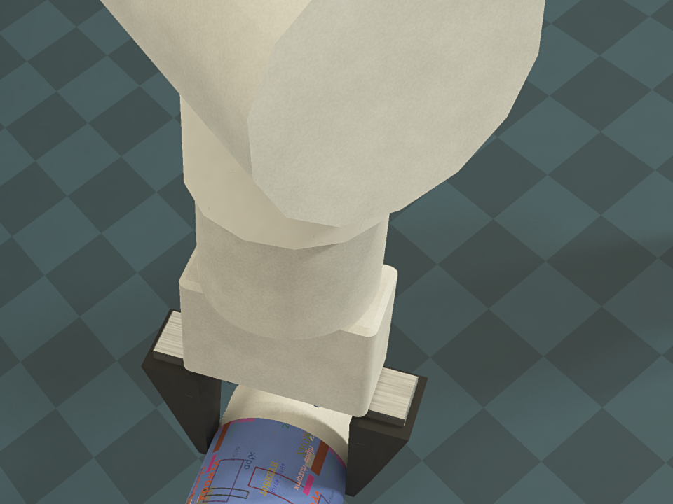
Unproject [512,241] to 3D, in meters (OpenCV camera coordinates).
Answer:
(0.121, -0.007, 0.874)

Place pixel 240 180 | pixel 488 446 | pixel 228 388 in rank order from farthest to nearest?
pixel 228 388
pixel 488 446
pixel 240 180

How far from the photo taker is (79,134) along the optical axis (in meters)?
1.023

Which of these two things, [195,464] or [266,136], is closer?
[266,136]

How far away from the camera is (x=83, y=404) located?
873mm

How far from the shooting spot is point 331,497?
1.669 feet

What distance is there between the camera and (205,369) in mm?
472

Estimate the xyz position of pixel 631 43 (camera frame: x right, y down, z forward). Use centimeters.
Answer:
(22.1, -15.6, 95.2)

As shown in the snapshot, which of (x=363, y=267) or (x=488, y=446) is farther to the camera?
(x=488, y=446)

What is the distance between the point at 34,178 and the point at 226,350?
0.589 m

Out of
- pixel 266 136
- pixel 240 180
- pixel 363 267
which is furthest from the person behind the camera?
pixel 363 267

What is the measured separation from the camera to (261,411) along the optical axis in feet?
1.698

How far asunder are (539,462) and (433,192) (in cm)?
22.5

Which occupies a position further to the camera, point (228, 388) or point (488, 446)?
point (228, 388)

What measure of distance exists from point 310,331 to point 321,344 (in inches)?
0.90

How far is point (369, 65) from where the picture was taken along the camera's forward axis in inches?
12.36

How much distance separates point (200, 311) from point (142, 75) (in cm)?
63.1

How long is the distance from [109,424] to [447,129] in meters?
0.563

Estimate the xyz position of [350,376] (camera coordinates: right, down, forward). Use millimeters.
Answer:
(5, 44, 449)

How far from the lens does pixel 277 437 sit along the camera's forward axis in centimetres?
50.7

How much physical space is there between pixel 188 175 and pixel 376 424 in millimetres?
135

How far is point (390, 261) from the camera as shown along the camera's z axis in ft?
2.906

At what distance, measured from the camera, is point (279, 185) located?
324mm
